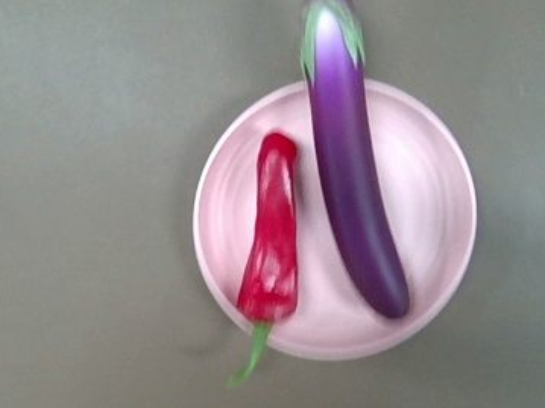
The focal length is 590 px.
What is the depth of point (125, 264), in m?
0.458
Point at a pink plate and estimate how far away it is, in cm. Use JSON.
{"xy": [422, 166], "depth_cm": 41.4}
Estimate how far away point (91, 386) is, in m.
0.478
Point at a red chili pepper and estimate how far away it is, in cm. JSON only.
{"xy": [270, 282], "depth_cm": 41.5}
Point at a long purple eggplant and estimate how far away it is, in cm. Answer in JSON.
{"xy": [334, 52], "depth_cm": 35.2}
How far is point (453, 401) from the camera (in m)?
0.461
